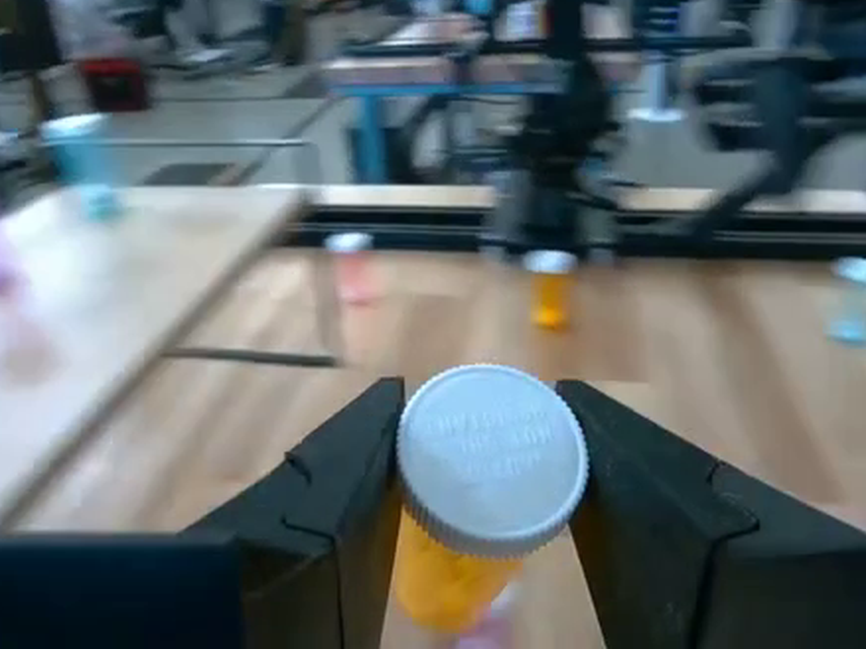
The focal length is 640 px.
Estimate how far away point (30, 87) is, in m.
3.720
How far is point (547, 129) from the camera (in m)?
0.598
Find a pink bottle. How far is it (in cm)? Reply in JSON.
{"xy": [352, 243], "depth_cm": 56.6}
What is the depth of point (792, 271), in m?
0.586
